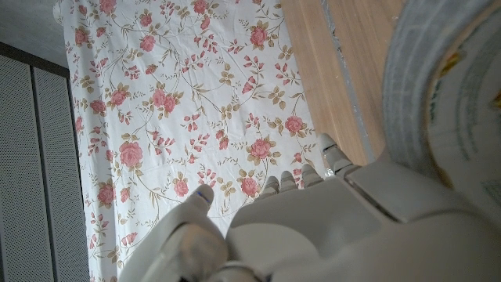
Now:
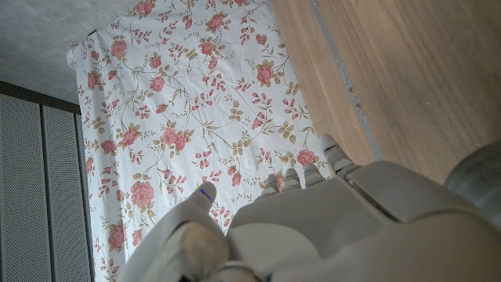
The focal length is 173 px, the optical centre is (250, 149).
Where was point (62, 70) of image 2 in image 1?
[51, 29]
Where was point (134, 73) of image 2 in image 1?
[123, 30]
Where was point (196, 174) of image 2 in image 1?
[185, 136]
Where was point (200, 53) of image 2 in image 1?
[192, 11]
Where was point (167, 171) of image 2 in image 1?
[156, 132]
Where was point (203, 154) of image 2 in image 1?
[191, 117]
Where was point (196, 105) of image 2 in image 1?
[186, 67]
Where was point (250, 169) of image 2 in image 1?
[238, 134]
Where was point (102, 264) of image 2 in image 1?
[92, 218]
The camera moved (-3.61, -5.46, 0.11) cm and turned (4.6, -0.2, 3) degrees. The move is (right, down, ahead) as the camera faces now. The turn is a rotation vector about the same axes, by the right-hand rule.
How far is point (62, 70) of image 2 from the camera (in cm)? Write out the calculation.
In image 1: (51, 29)
Lens distortion: small, but non-square pixels can throw off triangulation
Depth ≈ 106.3 cm
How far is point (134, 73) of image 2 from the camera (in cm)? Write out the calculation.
In image 1: (123, 30)
Lens distortion: small, but non-square pixels can throw off triangulation
Depth ≈ 67.6 cm
